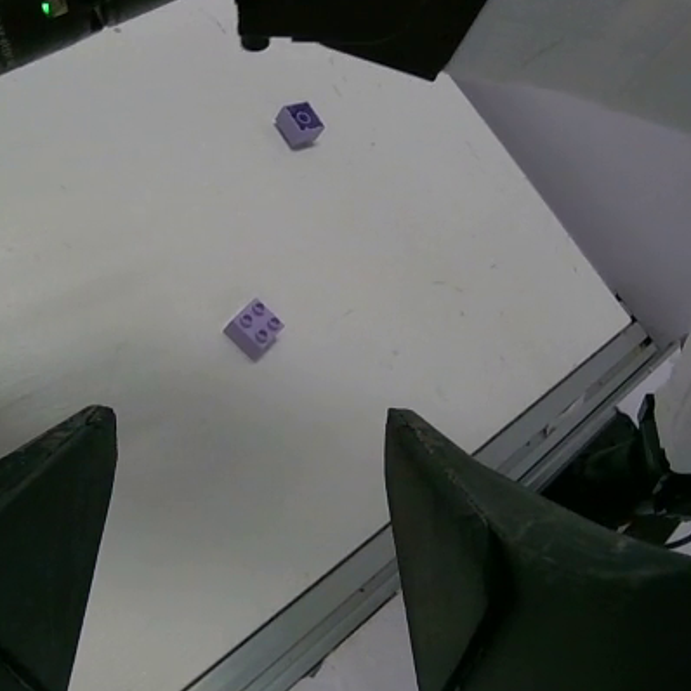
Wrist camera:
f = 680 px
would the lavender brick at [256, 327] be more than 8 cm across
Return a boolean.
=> false
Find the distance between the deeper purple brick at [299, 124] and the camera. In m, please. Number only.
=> 0.625
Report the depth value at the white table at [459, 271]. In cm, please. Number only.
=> 66.6
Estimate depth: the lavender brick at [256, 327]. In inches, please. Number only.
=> 20.1
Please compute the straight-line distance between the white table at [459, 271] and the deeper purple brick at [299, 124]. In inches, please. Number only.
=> 8.2
